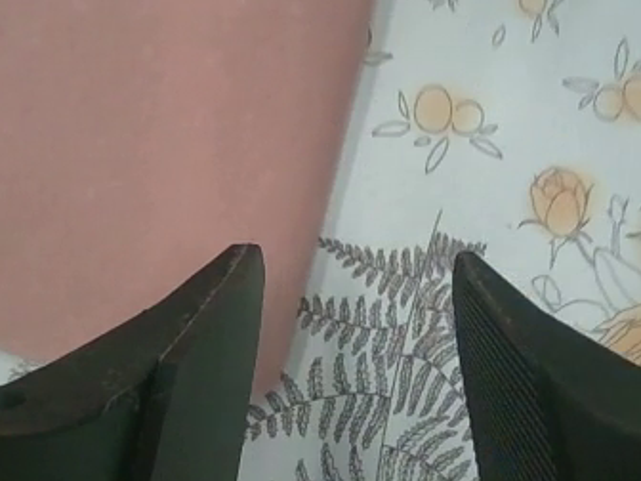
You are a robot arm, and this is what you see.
Input: Between the point at (92, 413) and the point at (512, 422), how far is it in cm? Answer in JSON.
Output: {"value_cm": 4.7}
Input: Determine the distance from the point at (466, 121) to the point at (344, 73). Answer in cm. Answer in JSON.
Output: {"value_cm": 3.7}
Input: Please tell me the depth of the point at (556, 0) as seen from the camera. Answer in cm. Answer in JSON.
Output: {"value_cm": 20.6}
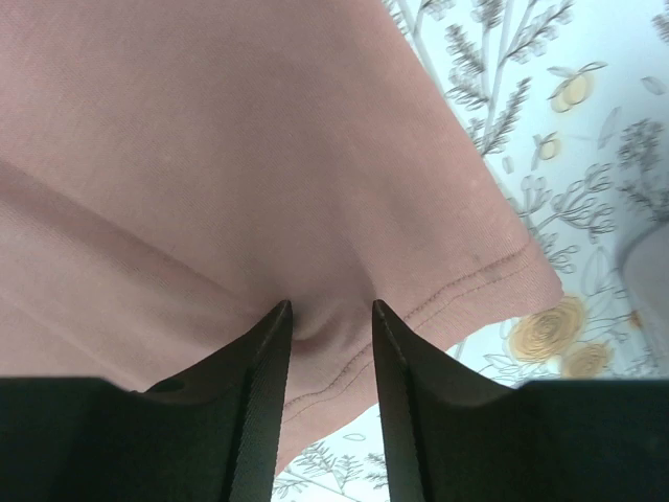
Input: Between the point at (321, 263) and the point at (302, 53), how far is it in cm? Answer in JSON.
Output: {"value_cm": 6.6}
Input: Determine the distance from the point at (476, 227) to the point at (162, 286). Answer in cm. Answer in JSON.
Output: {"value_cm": 11.0}
Input: Please tell me the depth of the point at (321, 263) as seen from the camera. Answer in cm. Answer in JSON.
Output: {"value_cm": 14.4}
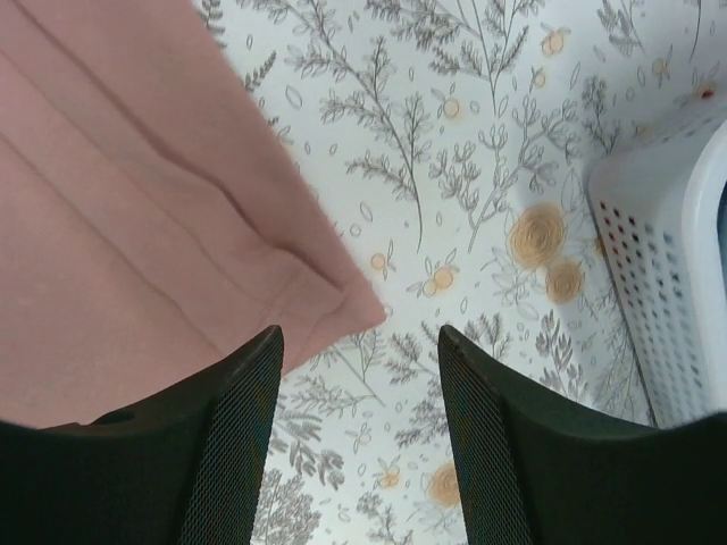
Input: Between the point at (236, 371) and the point at (164, 311), how far is it in cm? Answer in JSON.
Output: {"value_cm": 14.3}
Input: Determine the distance from the point at (131, 378) to the point at (36, 66). Answer in cm. Answer in JSON.
Output: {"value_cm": 14.7}
Input: Please tell me the depth of the point at (36, 66) as seen from the camera. Answer in cm. Answer in JSON.
Output: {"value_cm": 17.9}
